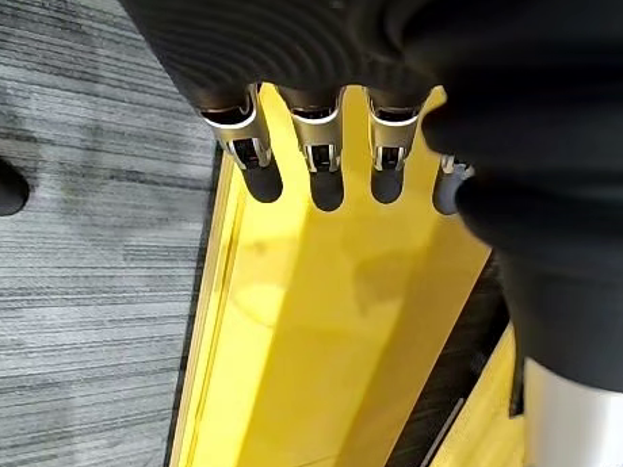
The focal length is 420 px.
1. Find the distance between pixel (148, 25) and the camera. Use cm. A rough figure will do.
9 cm
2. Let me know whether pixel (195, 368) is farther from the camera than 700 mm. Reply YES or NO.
NO
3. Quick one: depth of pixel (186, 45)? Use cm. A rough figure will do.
9 cm
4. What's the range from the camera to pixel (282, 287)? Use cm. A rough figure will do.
55 cm
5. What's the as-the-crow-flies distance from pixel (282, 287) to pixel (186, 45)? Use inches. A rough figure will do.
18 in
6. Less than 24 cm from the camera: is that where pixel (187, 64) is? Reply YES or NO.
YES
